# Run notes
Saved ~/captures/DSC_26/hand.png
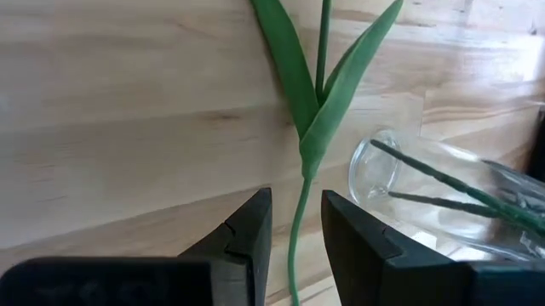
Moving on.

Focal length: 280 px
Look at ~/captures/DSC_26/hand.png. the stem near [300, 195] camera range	0.172 m
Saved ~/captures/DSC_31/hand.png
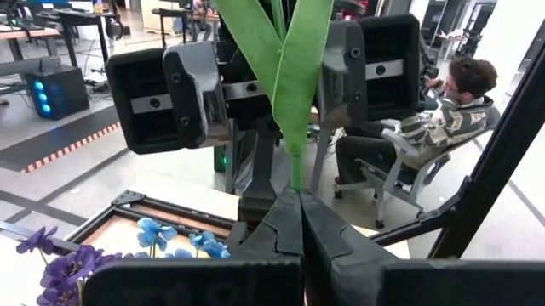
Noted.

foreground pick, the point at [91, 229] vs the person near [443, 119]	The point at [91, 229]
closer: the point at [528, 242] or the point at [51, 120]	The point at [528, 242]
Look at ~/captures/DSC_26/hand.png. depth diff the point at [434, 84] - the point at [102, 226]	0.092 m
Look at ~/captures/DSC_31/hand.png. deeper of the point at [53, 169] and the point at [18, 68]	The point at [18, 68]
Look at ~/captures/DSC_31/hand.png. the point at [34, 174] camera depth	2.141 m
